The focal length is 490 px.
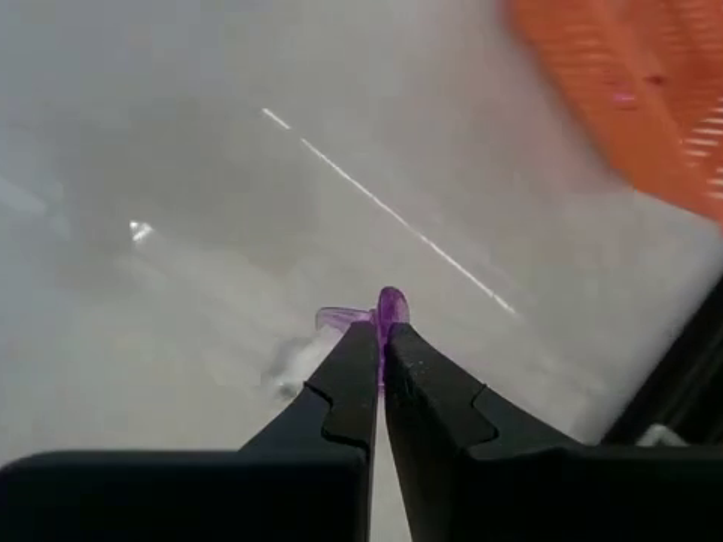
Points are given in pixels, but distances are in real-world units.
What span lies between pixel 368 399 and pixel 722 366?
0.331 metres

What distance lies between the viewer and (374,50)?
0.657 ft

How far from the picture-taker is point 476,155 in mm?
229

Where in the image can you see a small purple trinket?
(381,313)

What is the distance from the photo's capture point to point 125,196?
18.1 cm

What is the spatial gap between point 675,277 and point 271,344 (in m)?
0.241

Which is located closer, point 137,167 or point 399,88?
point 137,167

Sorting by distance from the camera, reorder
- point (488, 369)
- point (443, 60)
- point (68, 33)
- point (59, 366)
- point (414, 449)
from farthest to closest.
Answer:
point (488, 369) > point (443, 60) > point (59, 366) > point (68, 33) > point (414, 449)

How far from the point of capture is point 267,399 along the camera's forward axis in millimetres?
223

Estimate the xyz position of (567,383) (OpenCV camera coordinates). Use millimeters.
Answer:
(118, 65, 287)

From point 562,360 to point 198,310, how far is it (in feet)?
0.660

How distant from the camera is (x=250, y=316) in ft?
0.690

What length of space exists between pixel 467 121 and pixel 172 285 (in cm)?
14.7

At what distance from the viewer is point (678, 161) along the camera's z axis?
0.203 m

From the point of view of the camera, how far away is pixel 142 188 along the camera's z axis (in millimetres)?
183

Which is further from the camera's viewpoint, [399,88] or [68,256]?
[399,88]

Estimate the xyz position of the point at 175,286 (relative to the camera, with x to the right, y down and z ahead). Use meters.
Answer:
(-0.076, 0.006, 0.196)

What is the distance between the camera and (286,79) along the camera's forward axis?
0.191 m
